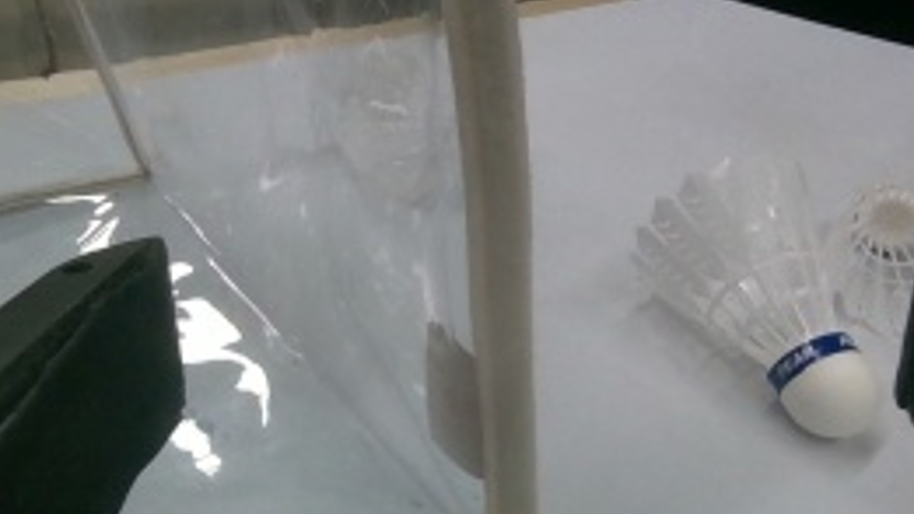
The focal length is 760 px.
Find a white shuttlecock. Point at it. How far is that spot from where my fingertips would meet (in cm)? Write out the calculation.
Where the fingertips would meet: at (524, 267), depth ≈ 11.4 cm
White shuttlecock: at (730, 250), depth ≈ 22.6 cm
Ahead = object depth - fingertip depth = 22.6 - 11.4 = 11.2 cm
Right of the fingertips ≈ 7.1 cm
Down from the fingertips ≈ 0.2 cm
Total distance = sqrt(ahead^2 + right^2 + down^2) = sqrt(11.2^2 + 7.1^2 + 0.2^2) = 13.3 cm
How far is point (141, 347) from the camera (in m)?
0.08
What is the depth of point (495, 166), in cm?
11.9
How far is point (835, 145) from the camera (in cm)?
40.6
